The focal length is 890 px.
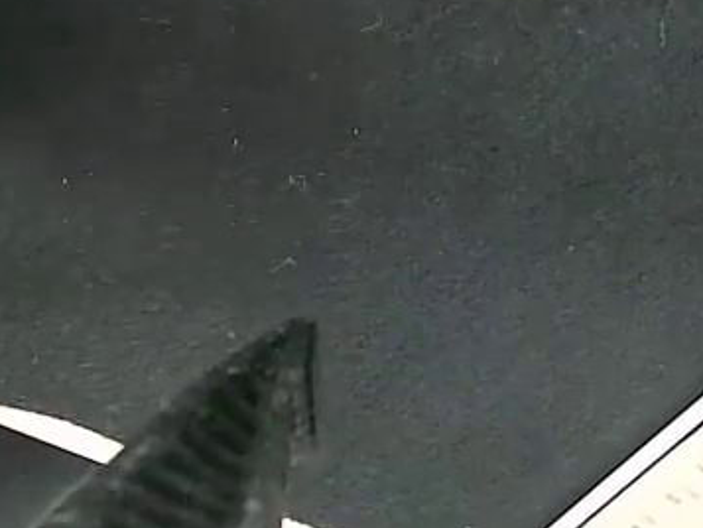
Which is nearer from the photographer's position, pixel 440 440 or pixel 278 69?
pixel 278 69

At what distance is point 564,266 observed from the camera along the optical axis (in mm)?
225

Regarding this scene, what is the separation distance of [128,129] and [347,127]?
0.046 metres

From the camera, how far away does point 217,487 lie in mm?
102

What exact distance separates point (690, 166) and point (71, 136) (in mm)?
144

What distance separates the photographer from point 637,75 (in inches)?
7.91

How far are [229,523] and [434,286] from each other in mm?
128

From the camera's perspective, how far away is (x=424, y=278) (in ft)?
0.720

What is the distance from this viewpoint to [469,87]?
19.5cm

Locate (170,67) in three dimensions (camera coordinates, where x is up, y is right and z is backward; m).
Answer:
(0.040, -0.036, -0.182)

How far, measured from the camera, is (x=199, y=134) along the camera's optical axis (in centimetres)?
19.0

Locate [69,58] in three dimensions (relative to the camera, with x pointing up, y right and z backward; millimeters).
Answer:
(40, -55, -177)

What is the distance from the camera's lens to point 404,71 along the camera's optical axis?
190 millimetres

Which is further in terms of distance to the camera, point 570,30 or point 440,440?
point 440,440

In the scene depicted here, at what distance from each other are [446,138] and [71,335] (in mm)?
97

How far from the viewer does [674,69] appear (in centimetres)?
20.2

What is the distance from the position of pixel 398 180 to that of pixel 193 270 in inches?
2.01

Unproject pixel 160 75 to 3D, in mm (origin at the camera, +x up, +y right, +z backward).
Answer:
(38, -38, -182)

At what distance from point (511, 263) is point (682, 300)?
0.054 m

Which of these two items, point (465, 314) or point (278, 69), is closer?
point (278, 69)

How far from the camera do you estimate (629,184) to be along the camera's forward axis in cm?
21.5
